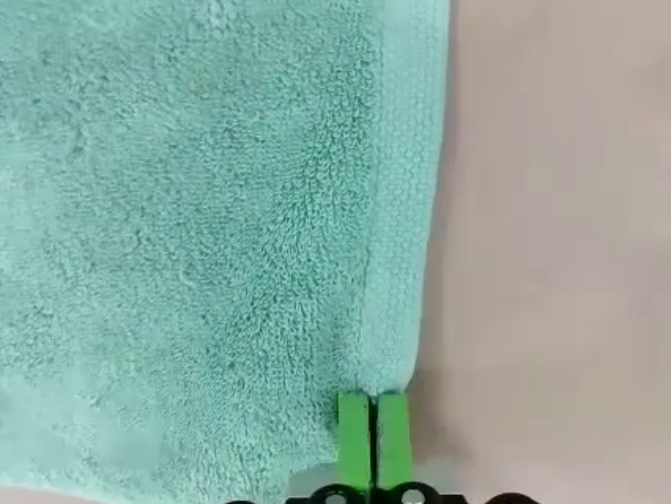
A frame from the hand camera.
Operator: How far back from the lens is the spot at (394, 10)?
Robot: Depth: 14.1 cm.
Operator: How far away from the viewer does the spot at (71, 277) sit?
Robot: Close to 15.6 cm.
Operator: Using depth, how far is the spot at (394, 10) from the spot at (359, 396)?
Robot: 10.6 cm
